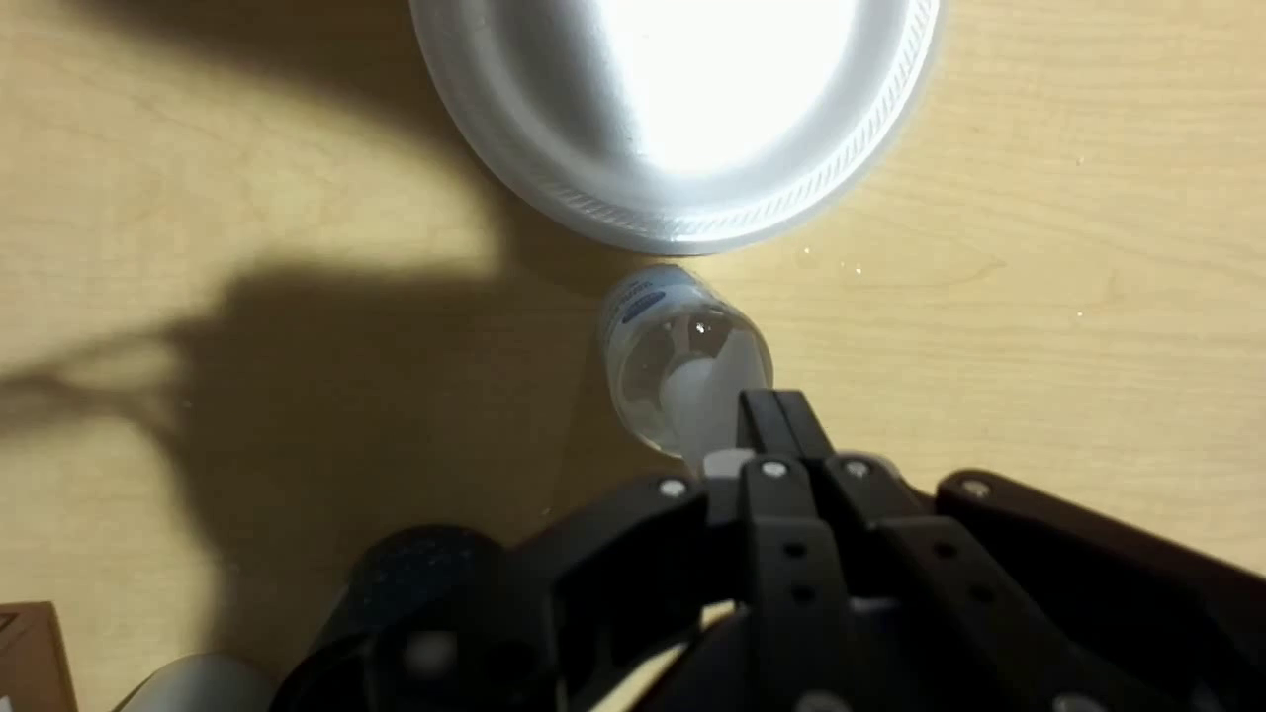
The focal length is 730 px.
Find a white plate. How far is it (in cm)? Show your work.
Pixel: (675, 120)
Edges: (459, 127), (893, 127)
Size in pixels = 893 - 459 = 434 px
Physical size ≈ 18.9 cm
Distance = focal length × physical size / size in pixels = 730 × 18.9 / 434 = 31.8 cm
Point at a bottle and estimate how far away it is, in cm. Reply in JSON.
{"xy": [670, 364], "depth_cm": 23.8}
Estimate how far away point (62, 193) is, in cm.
30.0
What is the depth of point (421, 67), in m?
0.303
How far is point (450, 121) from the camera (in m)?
0.310
